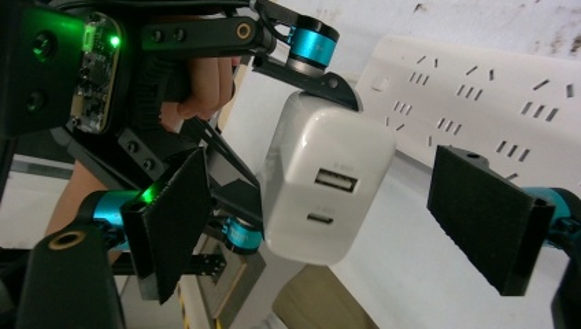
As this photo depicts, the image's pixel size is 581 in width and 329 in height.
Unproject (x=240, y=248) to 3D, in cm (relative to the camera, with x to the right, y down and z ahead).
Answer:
(-1.7, 3.0, 10.4)

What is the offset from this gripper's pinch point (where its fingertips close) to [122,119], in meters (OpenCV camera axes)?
(-0.074, -0.024, 0.002)

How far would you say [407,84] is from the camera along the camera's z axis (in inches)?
9.27

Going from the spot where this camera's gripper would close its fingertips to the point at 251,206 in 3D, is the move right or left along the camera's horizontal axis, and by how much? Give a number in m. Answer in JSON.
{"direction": "left", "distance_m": 0.022}

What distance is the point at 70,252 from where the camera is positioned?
0.068 metres

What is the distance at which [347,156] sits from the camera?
6.8 cm

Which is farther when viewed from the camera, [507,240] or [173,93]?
[173,93]

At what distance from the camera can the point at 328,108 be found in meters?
0.067

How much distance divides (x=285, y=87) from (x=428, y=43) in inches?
8.97

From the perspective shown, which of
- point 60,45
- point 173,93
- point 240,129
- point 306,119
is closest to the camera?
point 306,119

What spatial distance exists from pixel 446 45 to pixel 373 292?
7.94 inches

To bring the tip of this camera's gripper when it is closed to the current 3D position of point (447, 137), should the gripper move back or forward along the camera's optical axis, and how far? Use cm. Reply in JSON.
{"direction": "forward", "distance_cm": 9.0}

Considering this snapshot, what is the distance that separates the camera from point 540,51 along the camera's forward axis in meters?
0.195

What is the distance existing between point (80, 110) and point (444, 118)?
0.210m

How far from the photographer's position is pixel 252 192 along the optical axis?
0.373 ft

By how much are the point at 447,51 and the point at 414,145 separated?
7.3 centimetres

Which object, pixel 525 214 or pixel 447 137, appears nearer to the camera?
pixel 525 214

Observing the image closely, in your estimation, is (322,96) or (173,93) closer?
(322,96)

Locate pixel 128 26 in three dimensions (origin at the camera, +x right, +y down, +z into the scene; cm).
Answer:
(-5.4, -4.6, 9.9)

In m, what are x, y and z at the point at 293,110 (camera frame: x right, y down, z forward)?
(0.001, -0.014, 0.080)

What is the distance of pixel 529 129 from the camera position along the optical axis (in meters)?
0.167

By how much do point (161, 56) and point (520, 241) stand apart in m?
0.121

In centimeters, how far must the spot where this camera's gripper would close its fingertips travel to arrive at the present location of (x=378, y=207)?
16.8

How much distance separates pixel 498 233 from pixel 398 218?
6.80 inches

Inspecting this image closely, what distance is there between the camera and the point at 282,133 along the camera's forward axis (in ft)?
0.273

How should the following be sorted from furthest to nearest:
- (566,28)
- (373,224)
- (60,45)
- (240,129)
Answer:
(240,129)
(373,224)
(566,28)
(60,45)

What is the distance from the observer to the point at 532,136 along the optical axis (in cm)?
16.5
